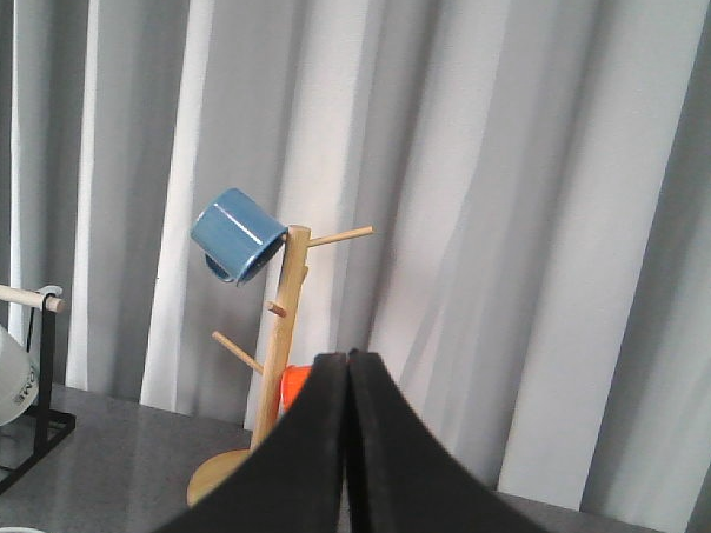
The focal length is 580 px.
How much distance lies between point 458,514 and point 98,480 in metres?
0.620

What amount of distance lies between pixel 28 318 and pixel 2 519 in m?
0.194

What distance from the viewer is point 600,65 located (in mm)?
575

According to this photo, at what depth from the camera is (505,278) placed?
0.651m

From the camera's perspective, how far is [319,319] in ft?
2.192

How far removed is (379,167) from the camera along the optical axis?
649mm

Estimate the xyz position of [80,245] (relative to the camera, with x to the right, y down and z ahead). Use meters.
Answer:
(-0.326, -0.025, 0.686)

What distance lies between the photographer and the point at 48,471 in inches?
23.11

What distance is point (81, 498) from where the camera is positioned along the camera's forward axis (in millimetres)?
560

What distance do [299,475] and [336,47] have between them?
587 mm

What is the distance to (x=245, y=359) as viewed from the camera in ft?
1.893

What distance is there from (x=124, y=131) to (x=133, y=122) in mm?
15

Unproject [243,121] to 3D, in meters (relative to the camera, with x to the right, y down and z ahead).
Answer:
(-0.129, -0.166, 0.659)

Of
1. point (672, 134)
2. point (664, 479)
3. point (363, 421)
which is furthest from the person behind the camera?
point (664, 479)

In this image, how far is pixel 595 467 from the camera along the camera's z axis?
691 millimetres

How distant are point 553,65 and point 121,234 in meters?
0.525

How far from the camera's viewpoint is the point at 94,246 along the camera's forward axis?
69.1 centimetres

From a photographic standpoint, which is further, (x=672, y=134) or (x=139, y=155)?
(x=139, y=155)

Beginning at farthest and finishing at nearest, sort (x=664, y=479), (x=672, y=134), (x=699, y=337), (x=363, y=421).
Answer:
(x=664, y=479), (x=699, y=337), (x=672, y=134), (x=363, y=421)

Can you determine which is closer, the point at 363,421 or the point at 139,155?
the point at 363,421

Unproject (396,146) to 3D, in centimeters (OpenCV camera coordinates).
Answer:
(4.5, -13.4, 64.5)

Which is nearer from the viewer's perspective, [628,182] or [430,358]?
[628,182]

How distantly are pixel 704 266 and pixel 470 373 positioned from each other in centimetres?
26.6
